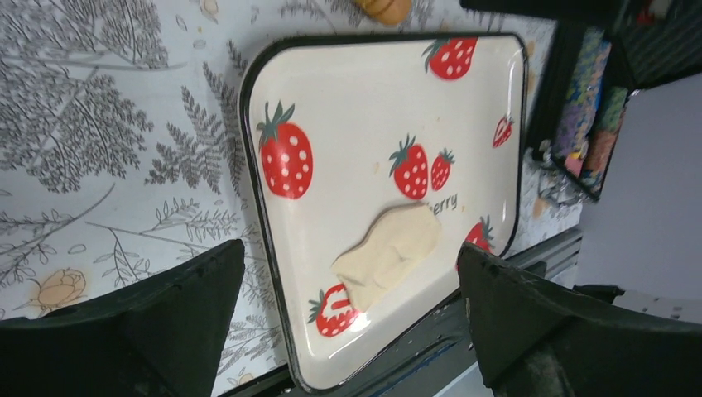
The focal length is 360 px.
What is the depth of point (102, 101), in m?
0.165
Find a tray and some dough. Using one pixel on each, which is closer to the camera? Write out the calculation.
Tray: at (369, 93), depth ≈ 27.1 cm
Dough: at (401, 240), depth ≈ 32.4 cm
Depths: 27.1 < 32.4
Closer to the camera: tray
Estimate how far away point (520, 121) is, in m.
0.439
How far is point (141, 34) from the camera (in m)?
0.170
